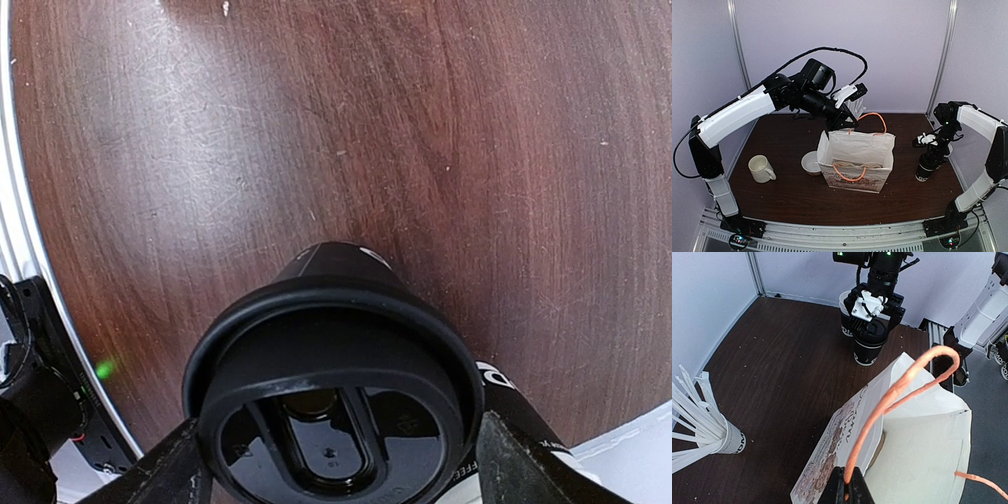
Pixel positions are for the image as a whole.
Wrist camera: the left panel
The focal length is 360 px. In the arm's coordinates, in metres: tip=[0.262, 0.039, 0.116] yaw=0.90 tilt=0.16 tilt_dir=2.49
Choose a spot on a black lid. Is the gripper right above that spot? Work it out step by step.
Black lid: pixel (331, 403)
Going straight down, the gripper lands at: (347, 440)
Error right in the picture ≈ -0.003 m
Error up in the picture ≈ 0.020 m
Picture right, in the arm's axes = (cos(yaw), sin(yaw)) = (cos(0.90), sin(0.90)) = (0.622, 0.783)
Picture up, in the arm's axes = (-sin(yaw), cos(yaw)) = (-0.783, 0.622)
Move = error right * picture right + error up * picture up = -0.003 * (0.622, 0.783) + 0.020 * (-0.783, 0.622) = (-0.018, 0.010) m
Goal = tip + move = (0.262, 0.039) + (-0.018, 0.010) = (0.244, 0.049) m
Length of the move = sqrt((-0.018)^2 + 0.010^2) = 0.021 m
Lined up (within 0.02 m)? 0.021 >= 0.02, so no
